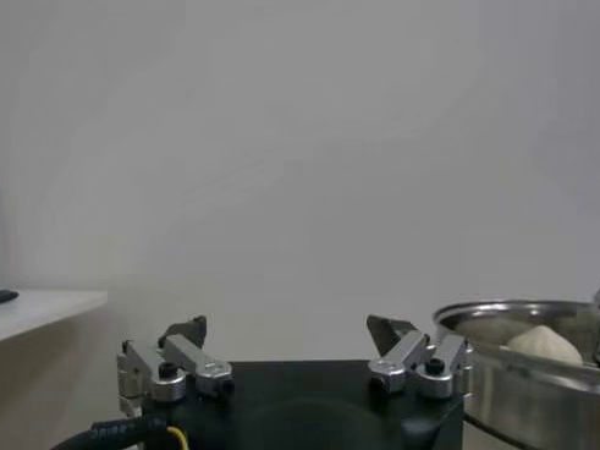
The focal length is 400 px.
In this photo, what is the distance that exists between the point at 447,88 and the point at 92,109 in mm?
612

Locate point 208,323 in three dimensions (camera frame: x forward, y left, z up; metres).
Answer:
(0.685, 0.160, -0.171)

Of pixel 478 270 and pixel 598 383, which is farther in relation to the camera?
pixel 478 270

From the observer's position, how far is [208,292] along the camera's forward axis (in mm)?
684

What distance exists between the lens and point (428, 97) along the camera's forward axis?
2.256 ft

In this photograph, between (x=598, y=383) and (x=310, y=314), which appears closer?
(x=598, y=383)

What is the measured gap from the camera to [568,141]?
69.2 cm

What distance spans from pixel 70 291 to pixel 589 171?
2.902ft

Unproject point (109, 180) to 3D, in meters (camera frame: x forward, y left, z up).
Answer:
(0.681, 0.336, 0.078)

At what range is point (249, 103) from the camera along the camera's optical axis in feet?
2.24

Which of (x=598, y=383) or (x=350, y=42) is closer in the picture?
(x=598, y=383)

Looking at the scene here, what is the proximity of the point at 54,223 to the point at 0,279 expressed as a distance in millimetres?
144

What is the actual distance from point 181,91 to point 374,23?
13.61 inches

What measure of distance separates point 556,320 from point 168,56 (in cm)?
70.1

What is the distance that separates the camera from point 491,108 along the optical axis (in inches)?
27.15

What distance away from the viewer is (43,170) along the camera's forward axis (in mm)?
680

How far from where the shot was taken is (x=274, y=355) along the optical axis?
68.6cm

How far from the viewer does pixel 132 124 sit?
0.68 metres

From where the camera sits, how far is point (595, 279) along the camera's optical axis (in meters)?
0.69

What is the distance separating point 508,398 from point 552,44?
61.8cm

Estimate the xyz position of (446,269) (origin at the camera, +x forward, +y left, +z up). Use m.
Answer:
(0.691, -0.244, -0.075)
